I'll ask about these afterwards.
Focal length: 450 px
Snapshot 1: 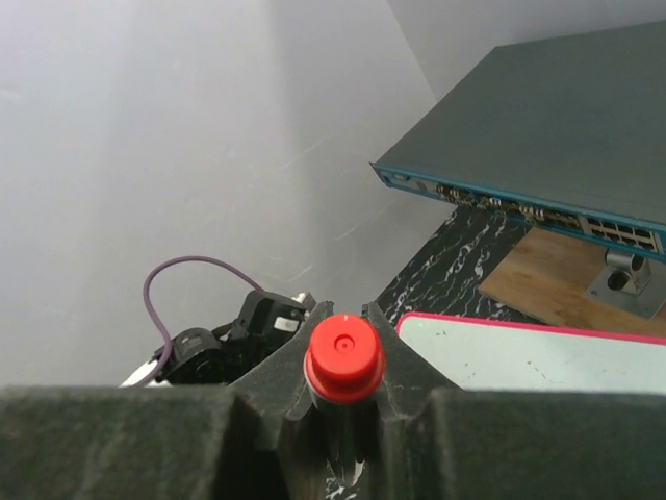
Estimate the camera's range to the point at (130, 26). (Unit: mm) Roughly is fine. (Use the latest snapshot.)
685 mm.
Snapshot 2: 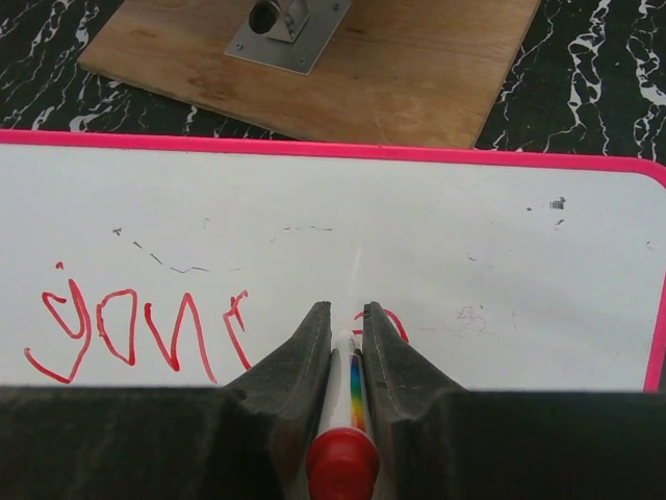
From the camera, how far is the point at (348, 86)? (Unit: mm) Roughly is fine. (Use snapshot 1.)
872 mm.
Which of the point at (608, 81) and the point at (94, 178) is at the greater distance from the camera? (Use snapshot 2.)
The point at (608, 81).
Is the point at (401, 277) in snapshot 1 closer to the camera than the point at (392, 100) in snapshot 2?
No.
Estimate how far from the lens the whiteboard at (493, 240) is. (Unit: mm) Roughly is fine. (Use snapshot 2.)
176 mm.
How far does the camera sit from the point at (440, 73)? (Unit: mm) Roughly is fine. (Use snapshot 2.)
399 mm.
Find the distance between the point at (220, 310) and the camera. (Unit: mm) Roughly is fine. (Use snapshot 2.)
195 mm.
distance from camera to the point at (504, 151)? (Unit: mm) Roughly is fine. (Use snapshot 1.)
499 mm.
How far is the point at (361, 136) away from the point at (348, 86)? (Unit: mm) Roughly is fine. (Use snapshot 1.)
99 mm.
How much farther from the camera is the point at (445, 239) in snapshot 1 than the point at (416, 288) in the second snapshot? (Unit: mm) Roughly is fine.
777 mm.
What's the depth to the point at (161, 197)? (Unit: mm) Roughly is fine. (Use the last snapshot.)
188 mm.
